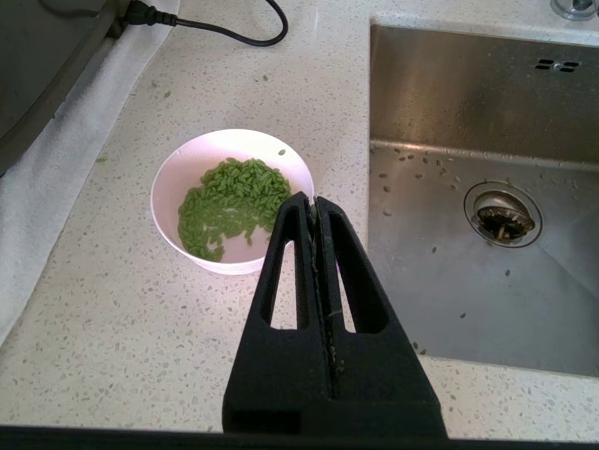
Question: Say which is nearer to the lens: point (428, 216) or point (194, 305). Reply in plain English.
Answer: Point (194, 305) is closer to the camera.

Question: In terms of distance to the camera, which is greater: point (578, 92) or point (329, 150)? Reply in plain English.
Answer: Point (578, 92), I'd say.

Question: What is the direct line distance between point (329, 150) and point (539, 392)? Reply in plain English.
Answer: It comes to 25.3 centimetres.

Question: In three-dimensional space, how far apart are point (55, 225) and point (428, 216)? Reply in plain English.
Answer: Roughly 49.2 centimetres in a straight line.

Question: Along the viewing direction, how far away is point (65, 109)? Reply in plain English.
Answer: About 37.1 centimetres from the camera.

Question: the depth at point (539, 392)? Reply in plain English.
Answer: 28.4 centimetres, roughly.

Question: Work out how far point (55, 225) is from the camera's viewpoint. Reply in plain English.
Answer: Close to 31.8 centimetres.

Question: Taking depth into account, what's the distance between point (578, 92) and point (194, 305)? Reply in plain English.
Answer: They're about 57.1 centimetres apart.

